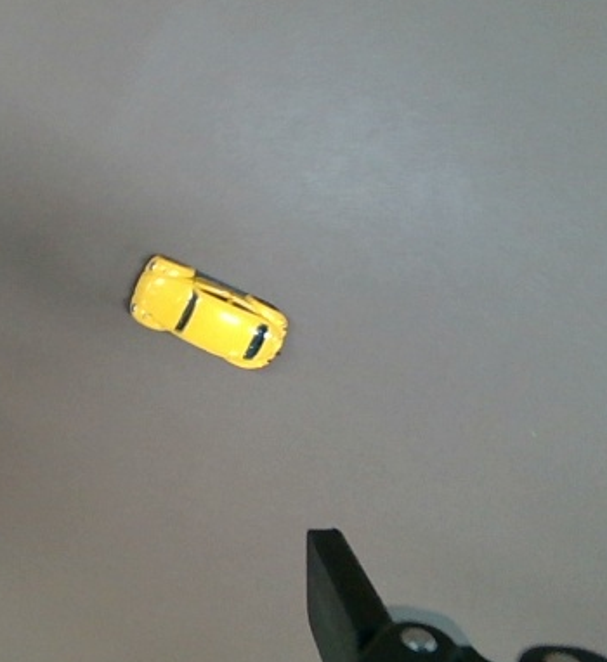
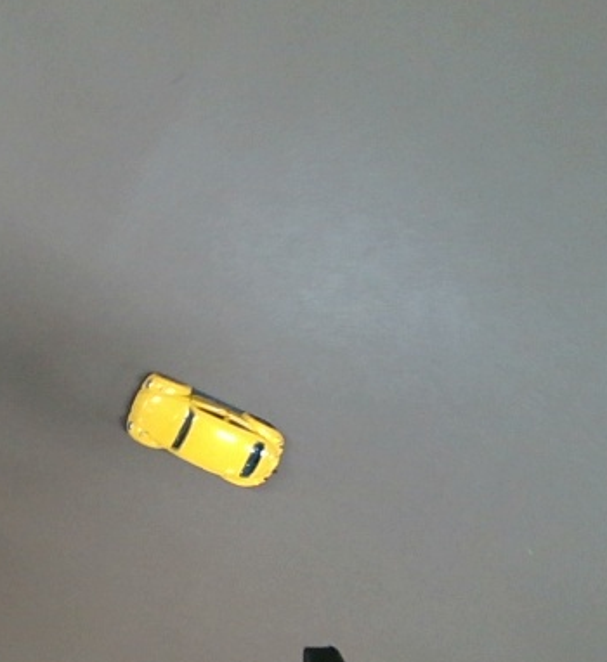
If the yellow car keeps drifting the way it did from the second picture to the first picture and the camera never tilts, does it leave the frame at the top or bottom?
top
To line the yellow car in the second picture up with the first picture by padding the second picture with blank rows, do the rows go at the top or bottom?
bottom
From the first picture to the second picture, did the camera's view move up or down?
up
